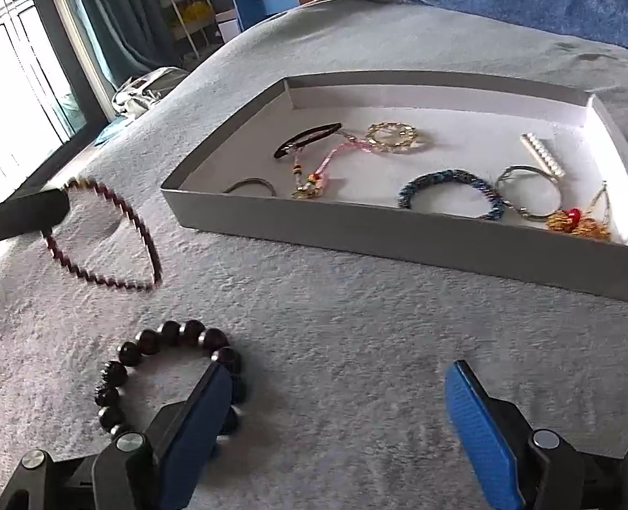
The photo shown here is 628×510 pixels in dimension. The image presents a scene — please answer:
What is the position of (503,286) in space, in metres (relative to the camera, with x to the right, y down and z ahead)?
(0.092, 0.014, 0.160)

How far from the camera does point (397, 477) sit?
0.371 feet

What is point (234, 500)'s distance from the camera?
0.119 meters

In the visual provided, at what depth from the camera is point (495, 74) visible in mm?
353

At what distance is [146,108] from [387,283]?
1.545 metres

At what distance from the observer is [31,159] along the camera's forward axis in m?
1.492

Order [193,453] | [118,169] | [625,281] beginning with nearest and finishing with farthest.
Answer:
[193,453]
[625,281]
[118,169]

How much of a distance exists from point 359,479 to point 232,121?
0.275 meters

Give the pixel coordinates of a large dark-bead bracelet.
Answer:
(161, 340)

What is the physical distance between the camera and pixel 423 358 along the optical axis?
14.6 cm

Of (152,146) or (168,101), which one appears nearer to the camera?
(152,146)

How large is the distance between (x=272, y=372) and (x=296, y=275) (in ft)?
0.190

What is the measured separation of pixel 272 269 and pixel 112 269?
135mm

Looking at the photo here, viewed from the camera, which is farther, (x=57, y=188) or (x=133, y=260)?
(x=133, y=260)

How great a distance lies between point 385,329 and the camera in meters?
0.161

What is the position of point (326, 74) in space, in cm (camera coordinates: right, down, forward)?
(1.0, -17.3, 31.7)

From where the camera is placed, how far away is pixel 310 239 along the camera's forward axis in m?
0.201

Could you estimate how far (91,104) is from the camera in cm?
166.8

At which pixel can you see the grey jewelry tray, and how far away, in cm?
(397, 239), 17.4 cm
